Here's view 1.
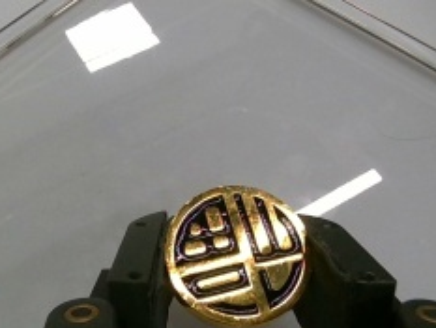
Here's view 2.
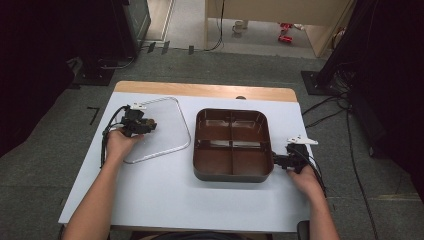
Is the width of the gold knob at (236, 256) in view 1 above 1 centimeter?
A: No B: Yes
B: Yes

